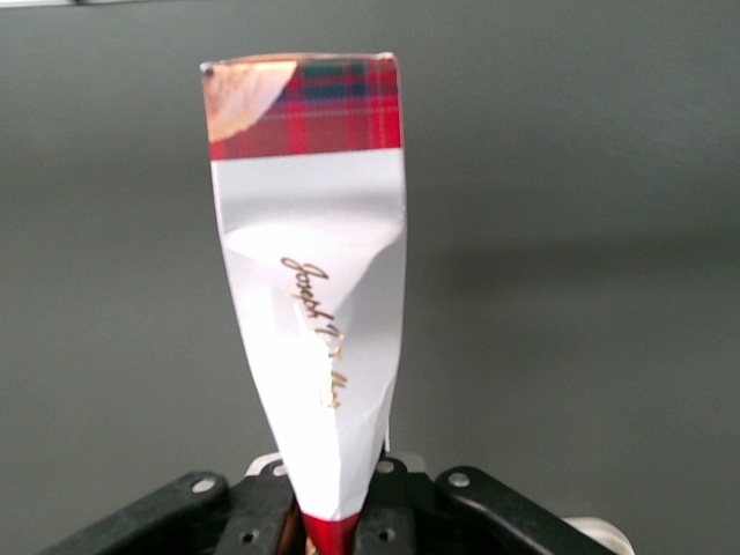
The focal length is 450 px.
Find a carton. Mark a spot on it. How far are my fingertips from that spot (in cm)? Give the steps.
Where the fingertips would meet: pixel (339, 427), depth ≈ 16.3 cm
Carton: pixel (316, 289), depth ≈ 9.7 cm
Ahead = object depth − fingertip depth = 9.7 − 16.3 = -6.6 cm
Right of the fingertips ≈ 0.0 cm
Down from the fingertips ≈ -5.1 cm
Total distance = √(ahead² + right² + down²) = √((-6.6)² + 0.0² + (-5.1)²) = 8.3 cm
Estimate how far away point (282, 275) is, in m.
0.097
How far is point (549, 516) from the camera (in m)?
0.096
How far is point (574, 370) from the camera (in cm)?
32.7
